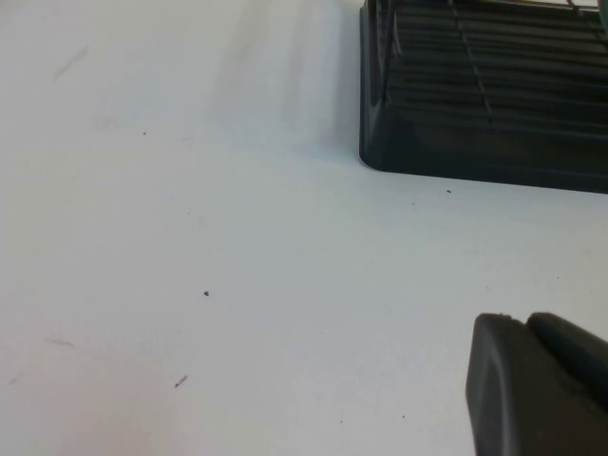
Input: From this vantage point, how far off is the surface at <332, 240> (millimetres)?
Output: 340 mm
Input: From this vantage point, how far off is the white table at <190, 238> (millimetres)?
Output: 341 mm
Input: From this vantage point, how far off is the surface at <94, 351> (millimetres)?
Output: 286 mm
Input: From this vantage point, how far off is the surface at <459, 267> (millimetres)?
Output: 325 mm
